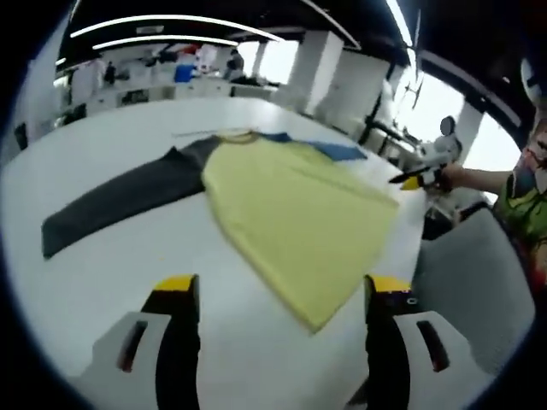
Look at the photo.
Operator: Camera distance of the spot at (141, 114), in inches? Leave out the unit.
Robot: 20
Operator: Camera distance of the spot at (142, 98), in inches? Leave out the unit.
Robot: 118
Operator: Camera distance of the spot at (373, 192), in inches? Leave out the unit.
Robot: 16
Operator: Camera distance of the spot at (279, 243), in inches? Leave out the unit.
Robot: 9
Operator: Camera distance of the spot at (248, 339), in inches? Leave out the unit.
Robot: 5
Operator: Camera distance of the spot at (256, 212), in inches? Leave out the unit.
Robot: 10
